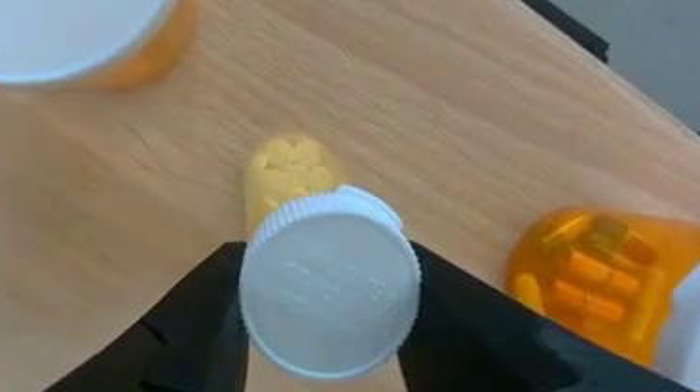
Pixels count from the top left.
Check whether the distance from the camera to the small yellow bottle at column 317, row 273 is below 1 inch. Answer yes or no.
No

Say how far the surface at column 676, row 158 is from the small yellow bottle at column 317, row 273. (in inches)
4.7

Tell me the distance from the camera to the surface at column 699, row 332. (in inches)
3.8

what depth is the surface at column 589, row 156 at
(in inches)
6.4

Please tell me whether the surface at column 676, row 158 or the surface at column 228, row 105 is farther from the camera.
surface at column 676, row 158

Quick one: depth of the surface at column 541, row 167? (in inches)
6.3

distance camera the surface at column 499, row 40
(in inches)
6.1

